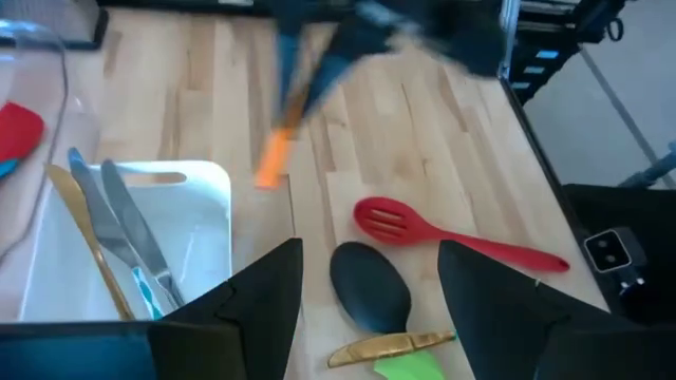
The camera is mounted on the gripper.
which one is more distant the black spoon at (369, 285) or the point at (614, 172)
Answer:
the point at (614, 172)
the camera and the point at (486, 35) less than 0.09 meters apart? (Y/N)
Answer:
N
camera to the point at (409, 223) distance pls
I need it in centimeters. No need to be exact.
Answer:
~39 centimeters
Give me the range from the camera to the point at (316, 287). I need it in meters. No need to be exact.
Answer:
~0.35 meters
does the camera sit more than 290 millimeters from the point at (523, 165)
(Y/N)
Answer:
Y
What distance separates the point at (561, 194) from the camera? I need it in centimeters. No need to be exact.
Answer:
~48 centimeters
